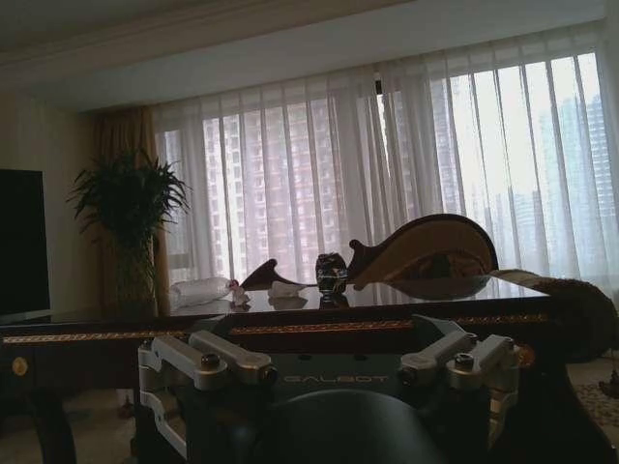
Query: how far away is the can located at (x=330, y=273) from the camera in this shot
[feet] Round it. Tell me briefly.
Result: Estimated at 3 feet.
Query: What's the distance to the surface at (x=281, y=241) from the camera position in feet? Round it. Tell me briefly.
Result: Looks like 10 feet.
Query: Between the surface at (x=88, y=22) and the surface at (x=446, y=268), which is at greater depth? Tell me briefly.
Result: The surface at (x=88, y=22) sits farther back.
Query: Let me know the depth of the surface at (x=545, y=175). [feet] Round it. Tell me briefly.
Result: The surface at (x=545, y=175) sits about 9 feet away.
